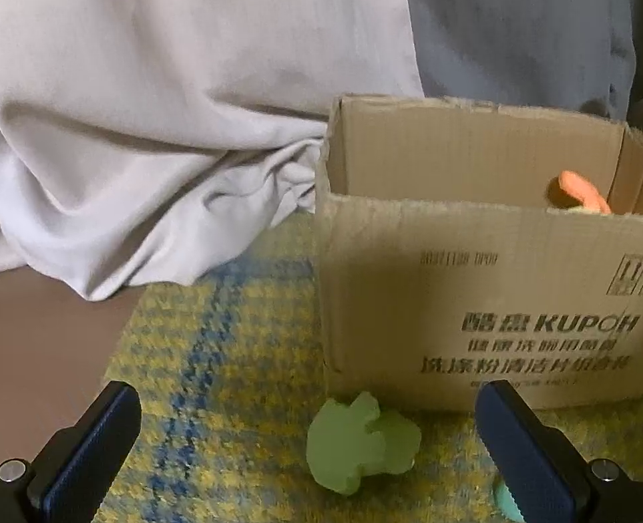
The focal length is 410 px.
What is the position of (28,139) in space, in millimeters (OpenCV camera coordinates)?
(-228, -97, 251)

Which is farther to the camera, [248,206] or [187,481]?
[248,206]

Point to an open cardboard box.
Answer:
(513,308)

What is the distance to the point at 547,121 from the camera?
0.253m

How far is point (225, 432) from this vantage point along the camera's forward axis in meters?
0.237

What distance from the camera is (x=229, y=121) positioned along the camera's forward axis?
0.350 m

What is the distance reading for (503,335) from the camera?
0.186m

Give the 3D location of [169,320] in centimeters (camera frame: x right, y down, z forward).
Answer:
(-12.4, 4.9, 31.8)

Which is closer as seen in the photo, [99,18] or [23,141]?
[99,18]

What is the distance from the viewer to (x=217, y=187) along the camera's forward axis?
36.5 centimetres

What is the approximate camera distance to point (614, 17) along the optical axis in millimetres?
256

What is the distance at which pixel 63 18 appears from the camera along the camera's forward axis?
0.201 metres

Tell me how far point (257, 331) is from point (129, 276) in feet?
0.467

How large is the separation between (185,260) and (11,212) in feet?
0.536

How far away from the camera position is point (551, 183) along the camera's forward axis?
27.9 cm

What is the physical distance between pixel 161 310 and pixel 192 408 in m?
0.108

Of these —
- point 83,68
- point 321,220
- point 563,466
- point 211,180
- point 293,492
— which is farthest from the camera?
point 211,180

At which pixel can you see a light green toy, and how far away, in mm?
(360, 442), 195 mm

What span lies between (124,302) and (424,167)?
0.917 ft
